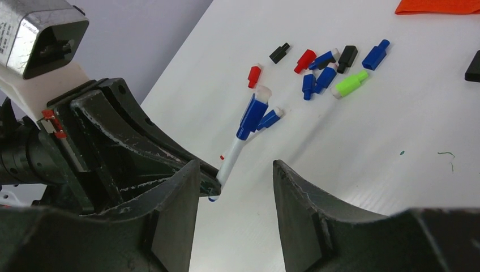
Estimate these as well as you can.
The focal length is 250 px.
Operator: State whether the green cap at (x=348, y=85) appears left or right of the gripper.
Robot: right
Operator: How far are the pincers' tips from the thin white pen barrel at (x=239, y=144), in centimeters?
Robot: 3.5 cm
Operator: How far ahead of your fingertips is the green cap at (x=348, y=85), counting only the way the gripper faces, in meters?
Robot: 0.135 m
